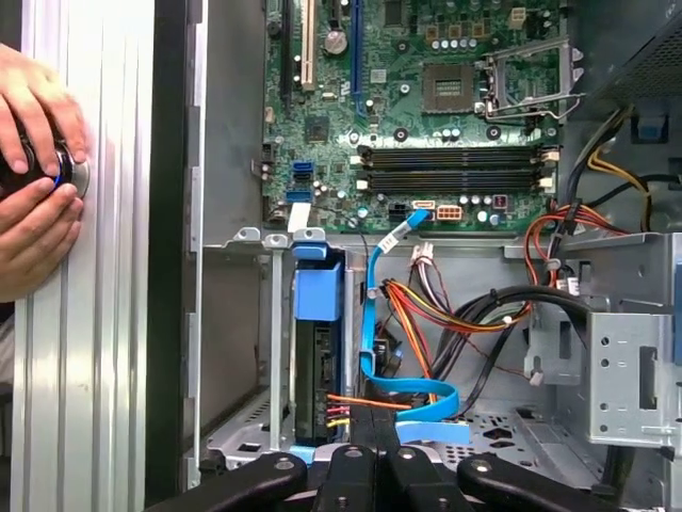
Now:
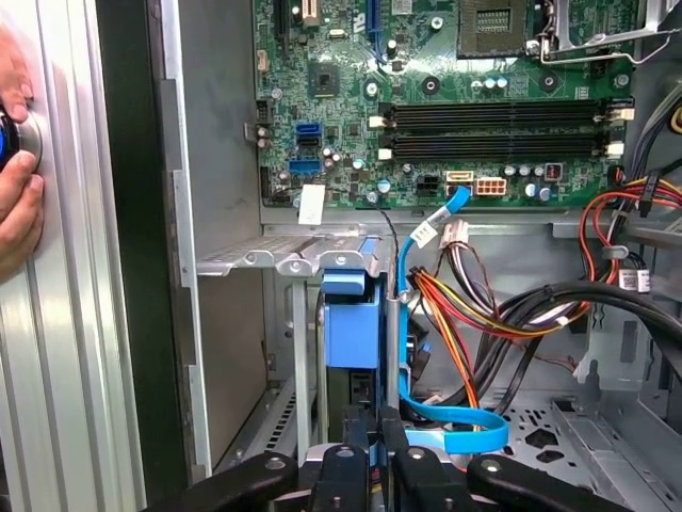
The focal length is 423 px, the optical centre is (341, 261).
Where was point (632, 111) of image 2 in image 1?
[557, 154]
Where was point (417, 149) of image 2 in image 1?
[389, 183]
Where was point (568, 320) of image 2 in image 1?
[512, 320]
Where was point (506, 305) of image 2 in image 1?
[461, 310]
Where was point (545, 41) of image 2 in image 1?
[488, 102]
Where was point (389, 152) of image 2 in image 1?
[365, 183]
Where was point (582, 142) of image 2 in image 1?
[522, 178]
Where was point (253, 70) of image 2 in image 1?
[262, 122]
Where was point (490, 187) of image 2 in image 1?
[449, 213]
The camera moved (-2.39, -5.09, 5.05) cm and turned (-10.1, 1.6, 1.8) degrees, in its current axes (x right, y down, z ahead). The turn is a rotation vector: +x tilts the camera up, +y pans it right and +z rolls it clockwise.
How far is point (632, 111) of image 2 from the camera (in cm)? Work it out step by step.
In image 1: (557, 154)
Lens distortion: small
With the camera's turn undone = (557, 154) rotated by (10.1, -1.6, -1.8) degrees = (551, 65)
Disparity in x = 551 − 632 = -81 px
Pixels from centre = 551 − 341 = 210 px
Depth = (focal length × move right − pixels from centre × move ahead) ÷ disparity = (423 × (-2.39) − 210 × 5.05) ÷ (-81) = (-1010.97 − 1060.5) ÷ (-81) = -2071.47 ÷ (-81) = 25.6 cm
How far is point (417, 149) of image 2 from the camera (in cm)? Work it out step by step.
In image 1: (389, 183)
Lens distortion: small
With the camera's turn undone = (389, 183) rotated by (10.1, -1.6, -1.8) degrees = (375, 101)
Disparity in y = 101 − 149 = -48 px
Pixels from centre = 101 − 261 = -160 px
Depth = (focal length × move down − pixels from centre × move ahead) ÷ disparity = (423 × (-5.09) − (-160) × 5.05) ÷ (-48) = (-2153.07 − (-808)) ÷ (-48) = -1345.07 ÷ (-48) = 28.0 cm
